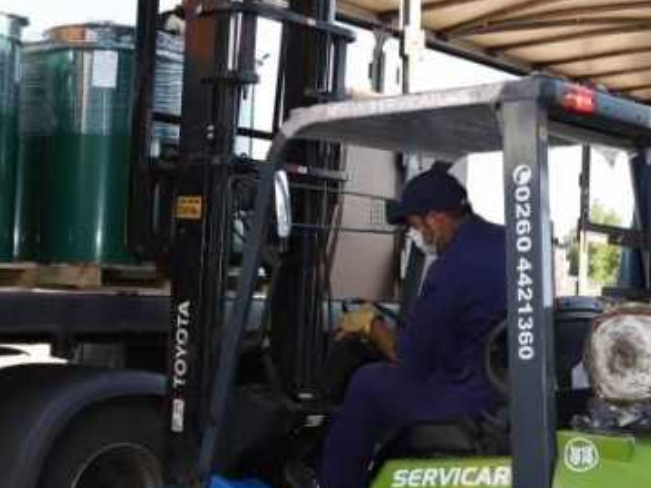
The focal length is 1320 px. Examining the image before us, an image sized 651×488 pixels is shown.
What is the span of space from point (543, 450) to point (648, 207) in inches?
44.3

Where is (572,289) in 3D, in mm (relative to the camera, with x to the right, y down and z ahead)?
(1493, 279, 8152)

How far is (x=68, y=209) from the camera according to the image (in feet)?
16.5

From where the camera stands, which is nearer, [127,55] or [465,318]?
[465,318]

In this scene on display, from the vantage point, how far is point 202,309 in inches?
180

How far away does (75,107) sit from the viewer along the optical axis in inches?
199

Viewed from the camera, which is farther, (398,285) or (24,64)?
(398,285)

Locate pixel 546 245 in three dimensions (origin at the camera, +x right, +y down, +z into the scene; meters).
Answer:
(0.56, 0.01, 3.42)

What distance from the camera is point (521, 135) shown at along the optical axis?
3.50 meters

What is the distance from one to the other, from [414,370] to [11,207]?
1.87 m

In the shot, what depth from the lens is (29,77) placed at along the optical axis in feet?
16.6

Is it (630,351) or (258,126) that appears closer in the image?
(630,351)

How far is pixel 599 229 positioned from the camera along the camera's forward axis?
425cm

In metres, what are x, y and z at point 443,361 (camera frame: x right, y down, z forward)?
(0.34, 0.34, 3.88)

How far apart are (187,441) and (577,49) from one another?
264 inches

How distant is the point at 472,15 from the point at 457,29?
340 mm

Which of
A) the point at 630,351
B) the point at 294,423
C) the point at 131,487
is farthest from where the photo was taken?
the point at 131,487

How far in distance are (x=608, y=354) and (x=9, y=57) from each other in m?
2.59

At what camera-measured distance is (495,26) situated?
31.3 ft

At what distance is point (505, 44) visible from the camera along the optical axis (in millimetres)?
10030

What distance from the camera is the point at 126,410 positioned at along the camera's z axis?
17.6 feet

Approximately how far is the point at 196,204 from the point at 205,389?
655mm

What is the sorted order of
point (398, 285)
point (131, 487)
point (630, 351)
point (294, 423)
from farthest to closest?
point (398, 285), point (131, 487), point (294, 423), point (630, 351)
